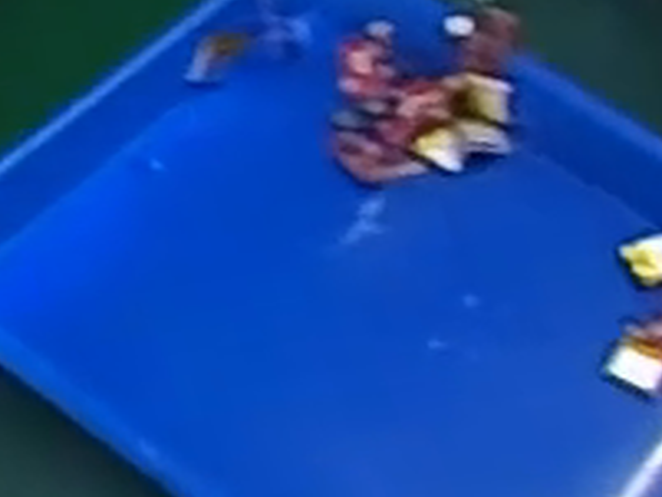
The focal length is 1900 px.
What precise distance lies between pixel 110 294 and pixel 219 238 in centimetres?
5.3

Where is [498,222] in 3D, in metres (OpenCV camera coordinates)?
(0.064, -0.010, 0.737)

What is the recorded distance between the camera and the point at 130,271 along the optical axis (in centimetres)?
68.1

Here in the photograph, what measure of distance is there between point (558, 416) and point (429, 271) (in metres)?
0.073

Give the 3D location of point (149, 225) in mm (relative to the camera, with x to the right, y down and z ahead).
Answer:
(-68, -9, 706)

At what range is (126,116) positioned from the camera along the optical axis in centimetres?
73.4

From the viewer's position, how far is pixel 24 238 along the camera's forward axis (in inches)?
26.66

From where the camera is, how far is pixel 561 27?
84.4 centimetres

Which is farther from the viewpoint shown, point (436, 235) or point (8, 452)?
point (436, 235)

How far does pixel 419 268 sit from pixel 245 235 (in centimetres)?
6.6

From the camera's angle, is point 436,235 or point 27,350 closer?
point 27,350

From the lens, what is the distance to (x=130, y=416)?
62.0cm

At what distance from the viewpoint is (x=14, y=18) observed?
39.15 inches

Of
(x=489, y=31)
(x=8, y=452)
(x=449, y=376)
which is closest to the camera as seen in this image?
(x=8, y=452)

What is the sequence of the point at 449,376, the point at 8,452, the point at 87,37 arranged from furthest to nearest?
the point at 87,37, the point at 449,376, the point at 8,452

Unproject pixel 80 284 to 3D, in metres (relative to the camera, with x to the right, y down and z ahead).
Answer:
(-0.089, 0.013, 0.669)

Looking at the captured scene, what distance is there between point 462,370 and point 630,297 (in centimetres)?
7.4

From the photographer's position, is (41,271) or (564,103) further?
(564,103)

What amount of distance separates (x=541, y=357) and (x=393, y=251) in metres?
0.071

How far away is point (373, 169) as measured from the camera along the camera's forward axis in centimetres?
74.1

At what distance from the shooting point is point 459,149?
0.749 m

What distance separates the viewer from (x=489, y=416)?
2.215 feet

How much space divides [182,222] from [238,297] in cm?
4.1
